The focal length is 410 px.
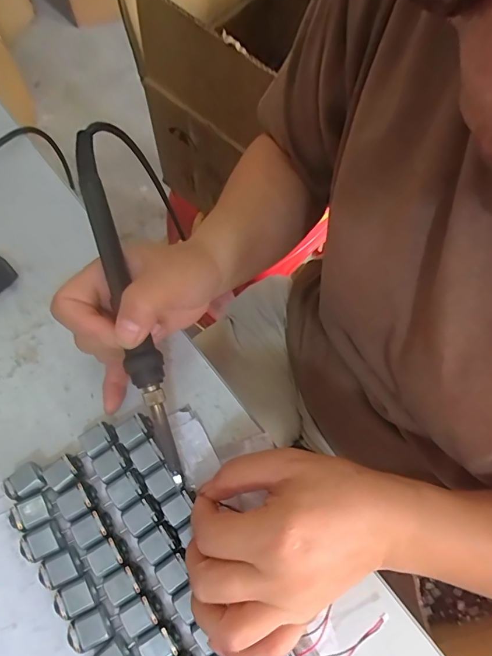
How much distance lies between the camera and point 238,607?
0.603 feet

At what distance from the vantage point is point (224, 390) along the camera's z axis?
0.290 m

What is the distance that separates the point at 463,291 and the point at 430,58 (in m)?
0.105

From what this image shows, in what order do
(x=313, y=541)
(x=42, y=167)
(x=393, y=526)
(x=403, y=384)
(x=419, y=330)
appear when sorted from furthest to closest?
(x=42, y=167) > (x=403, y=384) > (x=419, y=330) > (x=393, y=526) > (x=313, y=541)

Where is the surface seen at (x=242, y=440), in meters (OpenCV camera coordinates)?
(-0.003, 0.079, 0.275)

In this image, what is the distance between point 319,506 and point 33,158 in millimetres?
357

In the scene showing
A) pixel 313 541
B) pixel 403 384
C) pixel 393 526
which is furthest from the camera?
pixel 403 384

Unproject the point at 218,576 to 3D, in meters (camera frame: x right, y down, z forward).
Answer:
(-0.014, 0.123, 0.185)

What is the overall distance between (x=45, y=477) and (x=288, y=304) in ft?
0.967

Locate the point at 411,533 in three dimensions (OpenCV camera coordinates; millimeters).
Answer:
(87, 109, 206)

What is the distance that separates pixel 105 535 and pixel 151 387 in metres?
0.096

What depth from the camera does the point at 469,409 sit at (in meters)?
0.225

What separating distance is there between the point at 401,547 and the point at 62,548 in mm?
200

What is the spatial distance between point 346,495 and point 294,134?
0.862 ft

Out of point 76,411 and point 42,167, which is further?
point 42,167

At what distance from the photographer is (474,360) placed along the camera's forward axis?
215 millimetres

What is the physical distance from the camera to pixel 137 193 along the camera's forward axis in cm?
123.9

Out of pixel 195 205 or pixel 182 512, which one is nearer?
pixel 182 512

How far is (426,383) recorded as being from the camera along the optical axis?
0.240 metres

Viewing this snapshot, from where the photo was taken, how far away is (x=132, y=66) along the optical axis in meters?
1.561

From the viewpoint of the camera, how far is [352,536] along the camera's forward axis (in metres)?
0.196

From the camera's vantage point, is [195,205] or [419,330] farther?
[195,205]

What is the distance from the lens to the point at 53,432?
0.273 metres
